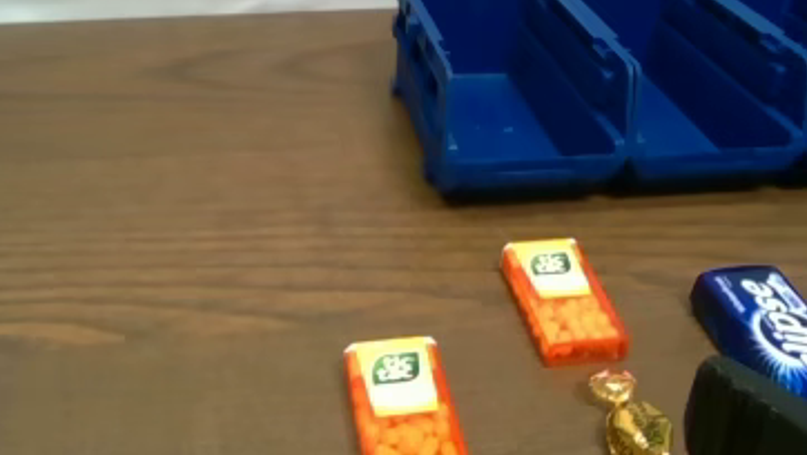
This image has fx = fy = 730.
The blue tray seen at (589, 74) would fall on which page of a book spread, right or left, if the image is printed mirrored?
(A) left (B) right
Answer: A
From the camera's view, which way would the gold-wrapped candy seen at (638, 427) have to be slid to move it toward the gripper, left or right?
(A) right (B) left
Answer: B
